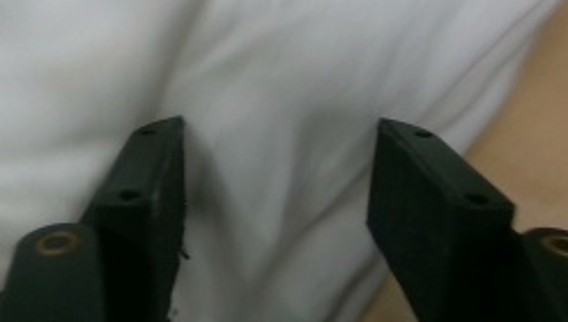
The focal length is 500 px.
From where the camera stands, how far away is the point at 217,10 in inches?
5.57

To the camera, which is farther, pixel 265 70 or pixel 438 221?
pixel 265 70

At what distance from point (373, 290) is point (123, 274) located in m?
0.066

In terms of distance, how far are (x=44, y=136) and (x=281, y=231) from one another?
0.214 feet

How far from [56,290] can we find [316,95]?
0.085 m

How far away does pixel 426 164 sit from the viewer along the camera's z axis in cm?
8.8

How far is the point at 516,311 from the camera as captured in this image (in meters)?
0.073

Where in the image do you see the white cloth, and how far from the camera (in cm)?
(28,35), 13.3 cm

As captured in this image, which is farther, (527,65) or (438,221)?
(527,65)

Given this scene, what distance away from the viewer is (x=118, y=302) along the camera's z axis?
0.075 meters

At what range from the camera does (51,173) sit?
0.122 metres

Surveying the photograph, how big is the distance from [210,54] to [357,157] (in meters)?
0.049

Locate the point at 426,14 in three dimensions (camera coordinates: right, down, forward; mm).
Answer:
(38, -39, 136)

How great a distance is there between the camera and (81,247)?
67mm

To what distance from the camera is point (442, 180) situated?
0.271ft

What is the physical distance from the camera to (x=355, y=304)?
119mm

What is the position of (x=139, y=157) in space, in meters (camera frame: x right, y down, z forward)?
(-0.026, -0.001, 0.087)
